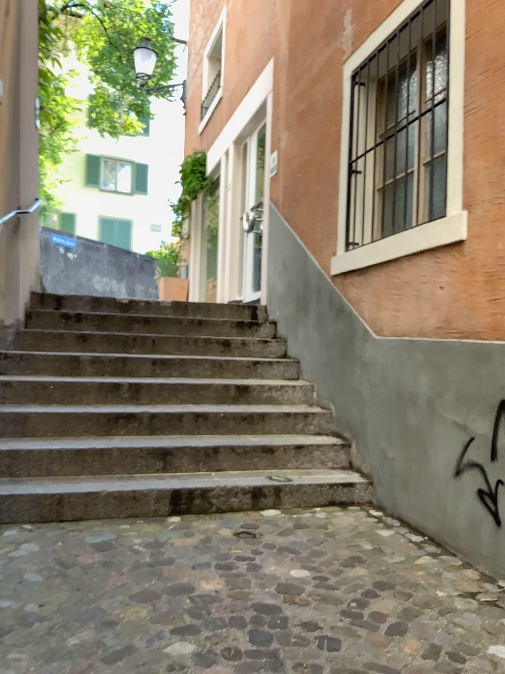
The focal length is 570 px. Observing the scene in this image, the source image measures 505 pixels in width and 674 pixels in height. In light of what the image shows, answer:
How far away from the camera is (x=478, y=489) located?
2408 mm

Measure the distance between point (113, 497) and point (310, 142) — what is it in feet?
10.1

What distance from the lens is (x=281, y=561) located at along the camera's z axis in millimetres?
2404

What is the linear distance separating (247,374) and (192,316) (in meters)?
0.93

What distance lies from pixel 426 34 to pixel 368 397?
6.98ft

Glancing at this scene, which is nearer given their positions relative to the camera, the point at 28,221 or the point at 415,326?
the point at 415,326

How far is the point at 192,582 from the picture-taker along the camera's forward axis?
7.13ft

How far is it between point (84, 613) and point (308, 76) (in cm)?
422

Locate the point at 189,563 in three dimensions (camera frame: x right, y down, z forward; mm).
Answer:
(-266, 946, 2344)

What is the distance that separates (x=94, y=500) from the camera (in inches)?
114

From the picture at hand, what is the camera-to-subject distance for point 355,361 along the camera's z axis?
11.8 feet

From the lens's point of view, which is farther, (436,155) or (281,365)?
(281,365)

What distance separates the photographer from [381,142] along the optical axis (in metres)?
3.42

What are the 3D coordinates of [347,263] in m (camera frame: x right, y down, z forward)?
(0.61, -0.47, 3.70)

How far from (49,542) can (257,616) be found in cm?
109

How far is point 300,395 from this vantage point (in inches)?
164

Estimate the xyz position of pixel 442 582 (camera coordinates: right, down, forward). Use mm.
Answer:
(751, 983, 2254)

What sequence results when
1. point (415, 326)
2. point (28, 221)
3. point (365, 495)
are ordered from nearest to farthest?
point (415, 326) → point (365, 495) → point (28, 221)

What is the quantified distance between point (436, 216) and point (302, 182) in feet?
5.83

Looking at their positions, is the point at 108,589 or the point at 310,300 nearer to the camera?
the point at 108,589

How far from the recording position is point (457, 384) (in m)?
2.60

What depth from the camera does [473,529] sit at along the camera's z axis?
95.4 inches

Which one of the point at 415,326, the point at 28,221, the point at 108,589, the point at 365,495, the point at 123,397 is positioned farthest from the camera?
the point at 28,221
